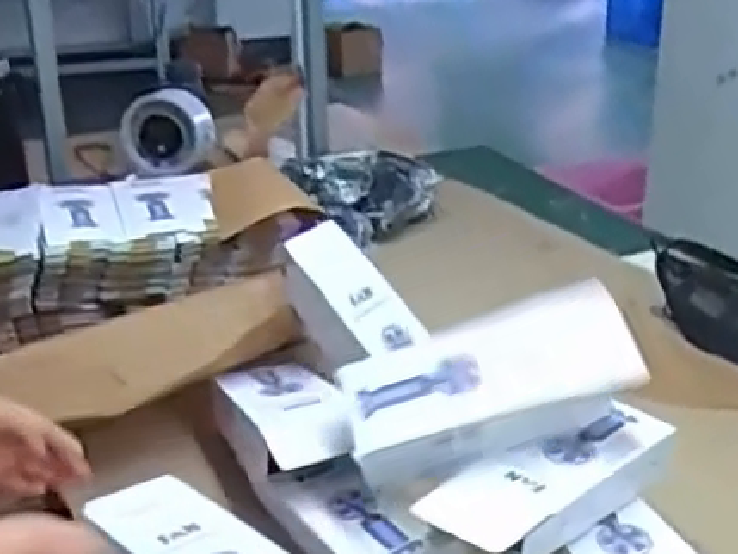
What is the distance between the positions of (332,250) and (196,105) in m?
0.977

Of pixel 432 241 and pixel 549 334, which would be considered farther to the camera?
pixel 432 241

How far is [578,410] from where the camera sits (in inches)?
35.76

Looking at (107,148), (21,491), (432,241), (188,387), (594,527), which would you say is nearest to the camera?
(594,527)

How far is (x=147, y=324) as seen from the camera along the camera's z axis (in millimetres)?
1197

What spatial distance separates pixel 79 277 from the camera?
1257 mm

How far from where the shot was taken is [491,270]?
1711 millimetres

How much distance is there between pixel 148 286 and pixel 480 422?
0.530 m

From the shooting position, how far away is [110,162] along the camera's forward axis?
7.110 ft

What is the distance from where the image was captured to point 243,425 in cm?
103.5

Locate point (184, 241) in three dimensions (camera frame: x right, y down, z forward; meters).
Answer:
(-0.219, -0.042, 1.288)

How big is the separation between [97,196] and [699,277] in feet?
2.586

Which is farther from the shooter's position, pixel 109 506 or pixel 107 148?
pixel 107 148

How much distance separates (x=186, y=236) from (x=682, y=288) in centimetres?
63.0

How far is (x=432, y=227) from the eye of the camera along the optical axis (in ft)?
5.570

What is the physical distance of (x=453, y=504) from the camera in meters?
0.874

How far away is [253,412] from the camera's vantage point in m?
1.036

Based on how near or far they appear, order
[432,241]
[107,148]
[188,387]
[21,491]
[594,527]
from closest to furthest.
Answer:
[594,527] < [21,491] < [188,387] < [432,241] < [107,148]

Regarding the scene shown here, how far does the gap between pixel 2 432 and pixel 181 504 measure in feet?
0.562

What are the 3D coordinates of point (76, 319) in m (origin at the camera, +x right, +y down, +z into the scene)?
(-0.339, 0.049, 1.259)

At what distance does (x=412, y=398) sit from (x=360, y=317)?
221mm

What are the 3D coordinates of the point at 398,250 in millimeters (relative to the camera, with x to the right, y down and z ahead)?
(47, -42, 1680)

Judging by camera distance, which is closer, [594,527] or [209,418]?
[594,527]
